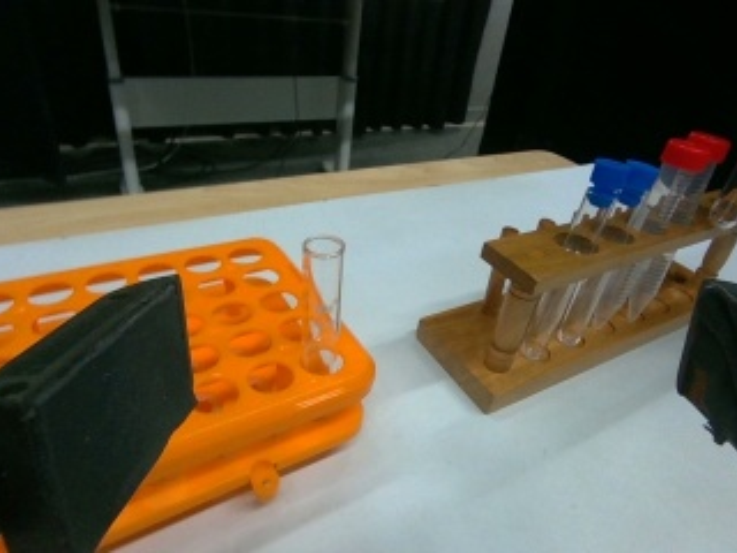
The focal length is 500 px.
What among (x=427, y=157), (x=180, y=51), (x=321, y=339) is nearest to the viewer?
(x=321, y=339)

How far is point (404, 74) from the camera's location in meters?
2.370

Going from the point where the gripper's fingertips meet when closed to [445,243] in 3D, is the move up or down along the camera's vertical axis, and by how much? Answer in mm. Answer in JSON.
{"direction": "up", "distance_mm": 35}

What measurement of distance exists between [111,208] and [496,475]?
37.2 cm

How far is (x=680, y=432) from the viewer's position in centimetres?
26.2

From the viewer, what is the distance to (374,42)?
2.202 m

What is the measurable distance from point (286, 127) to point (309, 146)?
0.457 feet

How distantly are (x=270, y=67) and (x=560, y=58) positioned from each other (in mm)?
1158

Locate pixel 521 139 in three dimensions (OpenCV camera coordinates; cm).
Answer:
(45.6, -40.7, 146.7)

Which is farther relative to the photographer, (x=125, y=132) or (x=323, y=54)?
(x=323, y=54)

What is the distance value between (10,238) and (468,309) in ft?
1.102

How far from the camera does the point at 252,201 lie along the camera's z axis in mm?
471

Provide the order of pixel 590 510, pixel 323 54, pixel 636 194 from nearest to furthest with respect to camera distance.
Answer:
pixel 590 510
pixel 636 194
pixel 323 54

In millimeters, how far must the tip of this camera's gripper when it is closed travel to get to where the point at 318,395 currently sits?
98

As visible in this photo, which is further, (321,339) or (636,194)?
(636,194)

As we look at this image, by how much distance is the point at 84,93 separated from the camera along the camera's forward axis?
73.74 inches

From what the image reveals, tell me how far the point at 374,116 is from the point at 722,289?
246.7 cm

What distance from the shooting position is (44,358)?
6.2cm

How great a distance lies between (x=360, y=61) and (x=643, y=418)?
7.280 ft

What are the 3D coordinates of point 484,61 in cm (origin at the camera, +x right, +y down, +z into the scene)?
(61.3, -113.2, 260.0)

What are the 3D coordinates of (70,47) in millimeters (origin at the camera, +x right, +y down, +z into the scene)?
(-1039, -801, 1773)

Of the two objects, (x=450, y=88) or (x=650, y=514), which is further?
(x=450, y=88)

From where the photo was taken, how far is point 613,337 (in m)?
0.300

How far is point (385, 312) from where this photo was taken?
1.055 ft

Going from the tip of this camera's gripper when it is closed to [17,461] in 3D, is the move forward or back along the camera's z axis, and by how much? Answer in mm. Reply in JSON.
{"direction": "back", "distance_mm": 57}

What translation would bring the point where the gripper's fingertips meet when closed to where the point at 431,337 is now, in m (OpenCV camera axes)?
(0.023, 0.028, 0.175)

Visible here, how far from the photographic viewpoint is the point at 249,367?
202 mm
